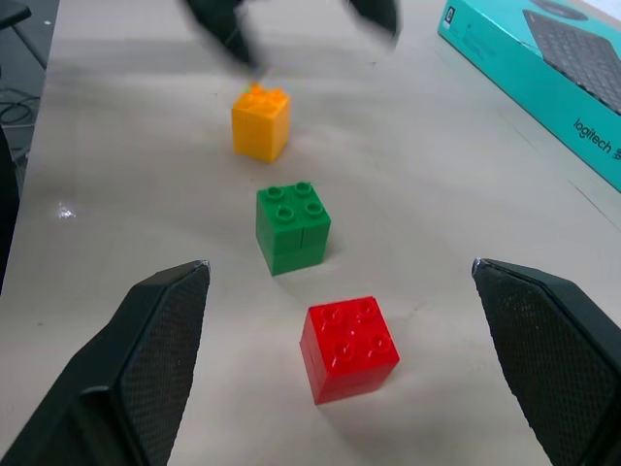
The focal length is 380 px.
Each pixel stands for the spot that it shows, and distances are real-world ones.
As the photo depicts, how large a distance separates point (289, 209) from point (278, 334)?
60 millimetres

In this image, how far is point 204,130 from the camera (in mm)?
274

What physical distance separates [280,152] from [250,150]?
0.072 feet

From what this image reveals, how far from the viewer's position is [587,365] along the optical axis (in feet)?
0.203

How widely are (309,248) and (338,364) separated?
2.79 inches

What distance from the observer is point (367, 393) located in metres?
0.169

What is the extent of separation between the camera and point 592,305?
6.9cm

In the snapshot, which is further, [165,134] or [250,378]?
[165,134]

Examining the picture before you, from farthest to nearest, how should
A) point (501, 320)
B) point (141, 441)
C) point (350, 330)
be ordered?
point (350, 330) → point (501, 320) → point (141, 441)

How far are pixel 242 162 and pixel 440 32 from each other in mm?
344

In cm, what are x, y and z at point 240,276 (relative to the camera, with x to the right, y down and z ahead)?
(-3.4, 2.3, 19.8)

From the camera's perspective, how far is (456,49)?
0.437 m

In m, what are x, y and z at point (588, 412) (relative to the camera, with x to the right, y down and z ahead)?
(0.046, 0.029, 0.062)

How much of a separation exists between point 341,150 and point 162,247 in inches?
5.62

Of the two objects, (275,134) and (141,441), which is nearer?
(141,441)

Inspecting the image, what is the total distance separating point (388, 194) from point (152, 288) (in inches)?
7.86

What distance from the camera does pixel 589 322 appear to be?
0.214ft

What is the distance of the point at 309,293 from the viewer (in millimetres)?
198

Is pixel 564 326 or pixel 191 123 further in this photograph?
pixel 191 123

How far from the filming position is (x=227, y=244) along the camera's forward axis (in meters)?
0.209

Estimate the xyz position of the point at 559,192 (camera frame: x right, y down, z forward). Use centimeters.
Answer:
(19.0, -3.0, 28.3)

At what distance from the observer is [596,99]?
0.311 m

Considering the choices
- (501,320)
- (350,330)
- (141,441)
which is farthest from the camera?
(350,330)
